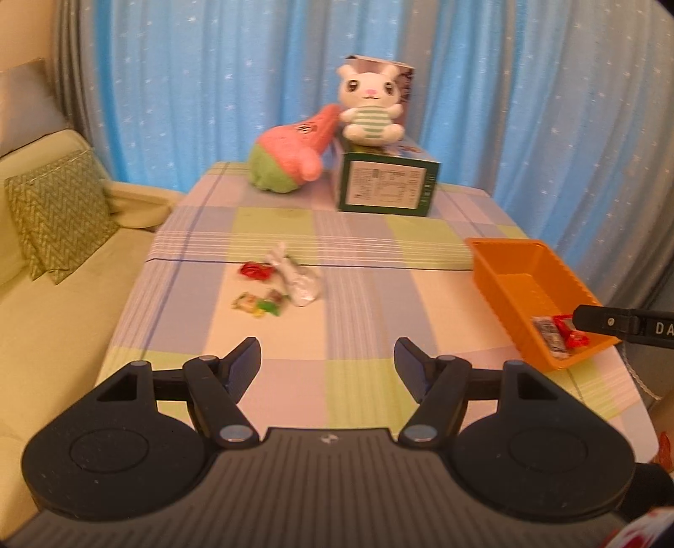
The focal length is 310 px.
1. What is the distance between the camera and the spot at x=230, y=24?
71.4 centimeters.
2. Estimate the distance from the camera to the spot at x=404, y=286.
47.6 centimeters.
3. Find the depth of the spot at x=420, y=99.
73.8 centimeters.
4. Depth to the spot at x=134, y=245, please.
100.1 centimeters.
